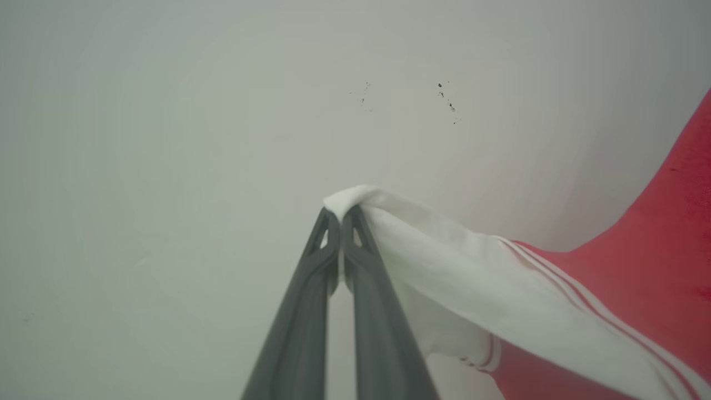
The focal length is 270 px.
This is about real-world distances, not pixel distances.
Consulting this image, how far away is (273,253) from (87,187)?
21.8 cm

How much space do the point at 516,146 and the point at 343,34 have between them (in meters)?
0.264

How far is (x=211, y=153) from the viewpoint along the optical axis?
0.296 metres

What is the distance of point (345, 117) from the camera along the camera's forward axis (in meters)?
0.324

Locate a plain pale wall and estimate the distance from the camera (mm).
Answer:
[222, 111], 300 mm

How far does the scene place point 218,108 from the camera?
300mm

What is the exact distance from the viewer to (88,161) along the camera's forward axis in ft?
0.945

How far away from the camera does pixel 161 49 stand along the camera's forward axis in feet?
0.964

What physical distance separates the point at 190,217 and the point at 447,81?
1.151 feet

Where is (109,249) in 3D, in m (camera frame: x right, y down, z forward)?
(-0.267, 0.063, 0.289)

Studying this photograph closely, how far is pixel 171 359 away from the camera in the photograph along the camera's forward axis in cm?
30.1

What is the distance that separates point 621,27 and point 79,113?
25.59 inches

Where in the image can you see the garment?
[639, 288]

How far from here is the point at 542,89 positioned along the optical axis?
31.9cm

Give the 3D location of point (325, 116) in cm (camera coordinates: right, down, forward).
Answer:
(-3.3, -8.9, 31.7)

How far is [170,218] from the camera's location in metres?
0.292
